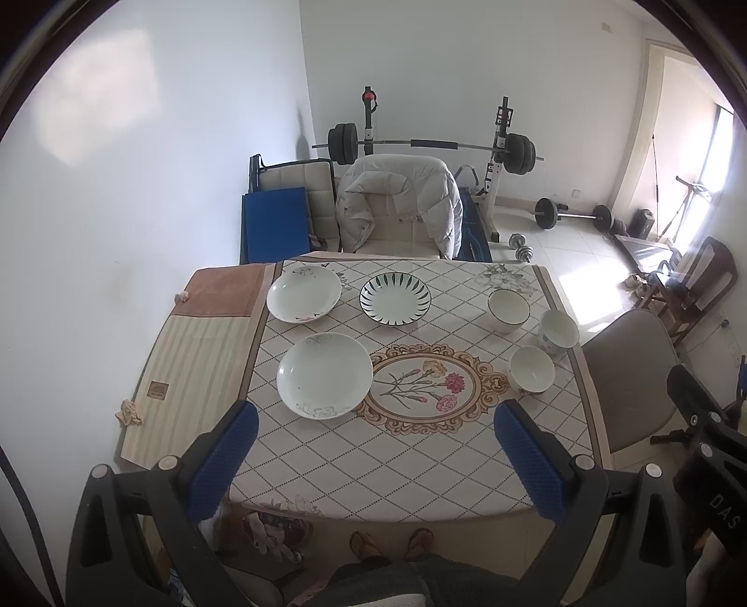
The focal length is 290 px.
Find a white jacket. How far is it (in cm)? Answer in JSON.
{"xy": [397, 205], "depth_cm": 125.6}
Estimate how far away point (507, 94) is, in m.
1.582
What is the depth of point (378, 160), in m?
1.137
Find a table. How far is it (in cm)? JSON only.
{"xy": [420, 476], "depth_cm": 48.1}
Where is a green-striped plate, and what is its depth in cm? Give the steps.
Pixel: (395, 297)
Opposite edges: (359, 298), (431, 298)
Span in the image = 431 - 359 = 72 px
Actual span ≈ 18.9 cm
Distance = focal length · actual span / span in the image = 290 · 18.9 / 72 = 76.1 cm
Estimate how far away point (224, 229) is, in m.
1.049
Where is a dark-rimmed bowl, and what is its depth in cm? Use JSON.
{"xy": [508, 309], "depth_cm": 69.5}
